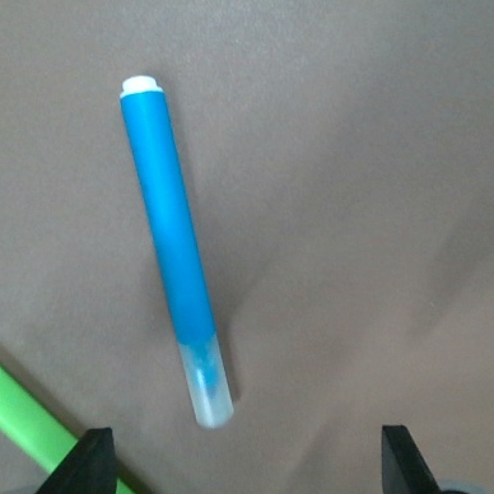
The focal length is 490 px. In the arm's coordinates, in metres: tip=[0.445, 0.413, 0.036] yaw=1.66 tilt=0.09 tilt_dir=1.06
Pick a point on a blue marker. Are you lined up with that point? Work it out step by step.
Blue marker: pixel (173, 248)
Where the gripper would land: (245, 389)
Offset right in the image ≈ -0.024 m
Offset up in the image ≈ 0.060 m
Image right, in the arm's axes = (cos(yaw), sin(yaw)) = (cos(1.66), sin(1.66)) = (-0.089, 0.996)
Image up, in the arm's axes = (-sin(yaw), cos(yaw)) = (-0.996, -0.089)
Move = offset right × image right + offset up × image up = -0.024 × (-0.089, 0.996) + 0.060 × (-0.996, -0.089) = (-0.058, -0.029) m
New position = tip + move = (0.445, 0.413) + (-0.058, -0.029) = (0.387, 0.384) m
Distance to move = √((-0.058)² + (-0.029)²) = 0.065 m
Lined up (within 0.02 m)? 0.065 ≥ 0.02, so no
